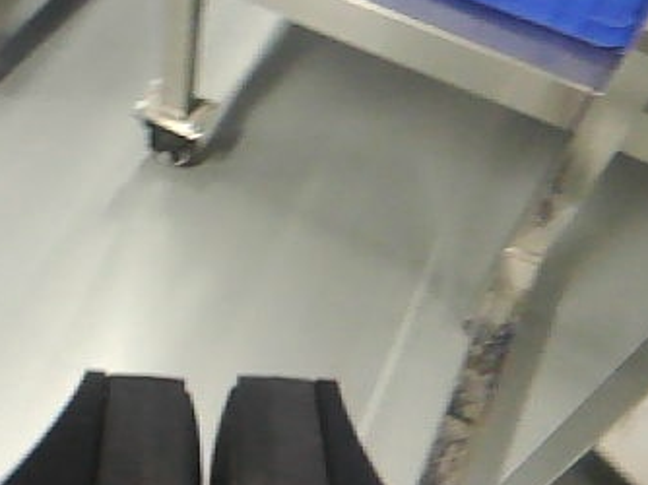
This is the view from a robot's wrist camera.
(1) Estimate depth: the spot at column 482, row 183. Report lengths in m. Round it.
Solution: 1.3 m
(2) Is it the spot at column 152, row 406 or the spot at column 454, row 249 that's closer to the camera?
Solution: the spot at column 152, row 406
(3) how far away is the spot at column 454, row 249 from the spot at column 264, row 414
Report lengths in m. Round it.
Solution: 1.1 m
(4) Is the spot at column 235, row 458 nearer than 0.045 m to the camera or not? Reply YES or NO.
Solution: NO
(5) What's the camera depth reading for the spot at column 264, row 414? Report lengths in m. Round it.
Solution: 0.1 m
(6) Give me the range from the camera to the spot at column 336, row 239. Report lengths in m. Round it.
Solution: 1.2 m
